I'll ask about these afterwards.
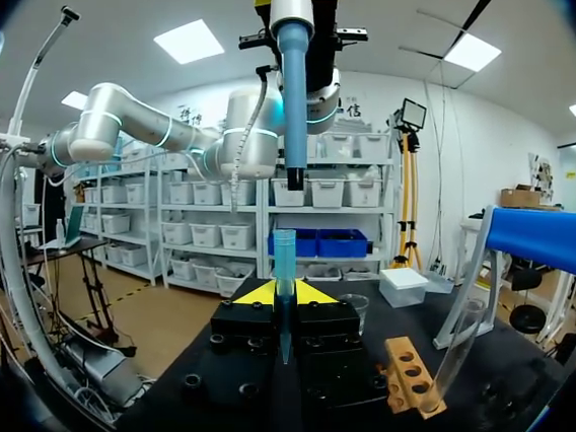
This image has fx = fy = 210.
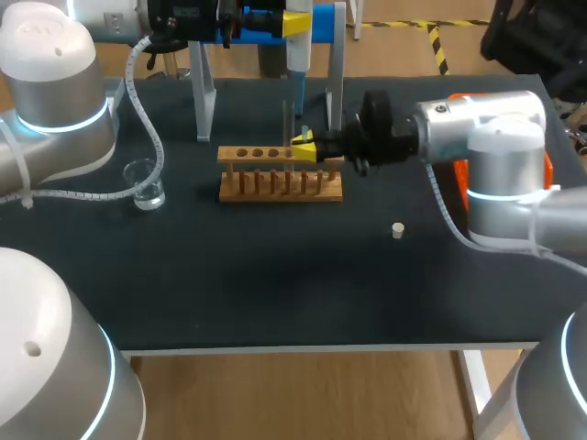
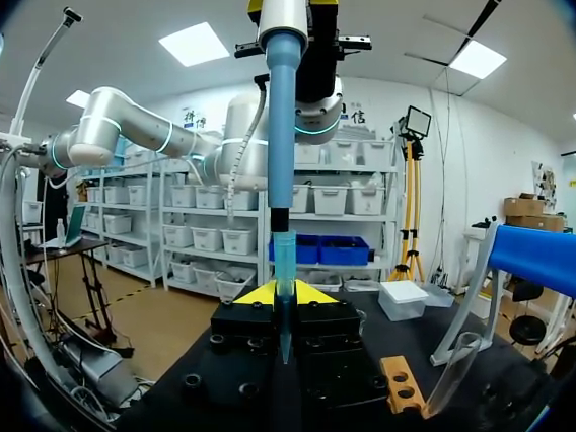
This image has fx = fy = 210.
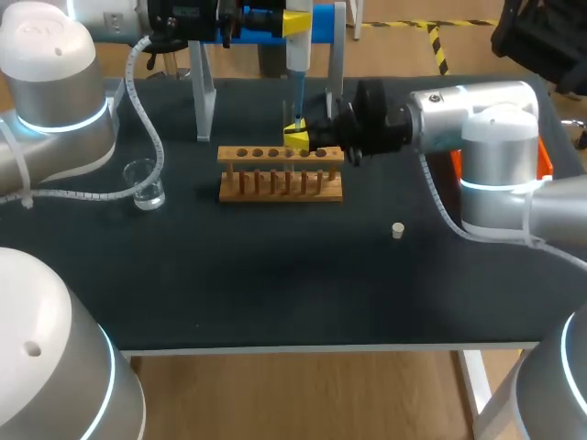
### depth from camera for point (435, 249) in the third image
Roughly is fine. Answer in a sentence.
The estimated depth of point (435, 249) in the third image from the camera is 2.1 m.

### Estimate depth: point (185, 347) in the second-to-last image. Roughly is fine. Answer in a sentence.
In camera coordinates, point (185, 347) in the second-to-last image has a depth of 1.2 m.

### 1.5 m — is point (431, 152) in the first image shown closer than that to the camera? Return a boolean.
False

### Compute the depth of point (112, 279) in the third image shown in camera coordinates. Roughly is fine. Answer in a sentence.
The range from the camera to point (112, 279) in the third image shown is 2.0 m.

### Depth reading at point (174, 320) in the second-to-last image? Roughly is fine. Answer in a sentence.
As far as I can tell, point (174, 320) in the second-to-last image is 1.5 m from the camera.

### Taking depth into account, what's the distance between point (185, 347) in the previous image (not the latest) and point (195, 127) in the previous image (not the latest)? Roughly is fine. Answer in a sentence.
Measured point to point, point (185, 347) in the previous image (not the latest) and point (195, 127) in the previous image (not the latest) are 2.5 m apart.

